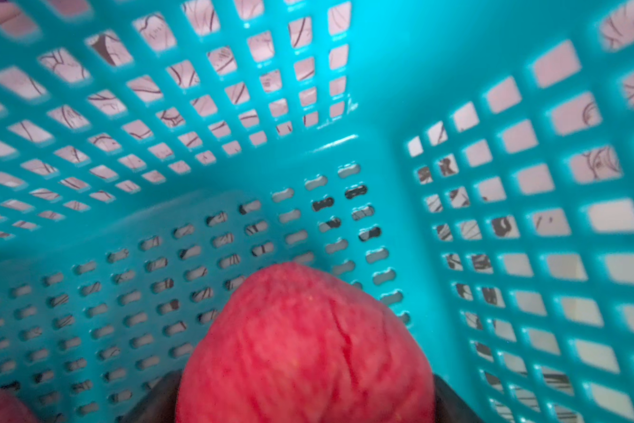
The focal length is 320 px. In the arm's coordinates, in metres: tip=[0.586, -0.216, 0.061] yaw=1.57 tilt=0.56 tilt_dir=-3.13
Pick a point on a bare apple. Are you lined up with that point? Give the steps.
Bare apple: pixel (303, 374)
Spot straight below the gripper: (304, 391)
Error right in the image ≈ 0.000 m
Error up in the image ≈ 0.016 m
Image right, in the arm's axes = (cos(yaw), sin(yaw)) = (cos(1.57), sin(1.57)) = (0.001, 1.000)
Image up, in the arm's axes = (-sin(yaw), cos(yaw)) = (-1.000, 0.001)
Move = error right × image right + error up × image up = 0.000 × (0.001, 1.000) + 0.016 × (-1.000, 0.001) = (-0.016, 0.000) m
Goal = tip + move = (0.586, -0.216) + (-0.016, 0.000) = (0.570, -0.216) m
Distance to move = √((-0.016)² + 0.000²) = 0.016 m
Lined up (within 0.02 m)? 0.016 < 0.02, so yes
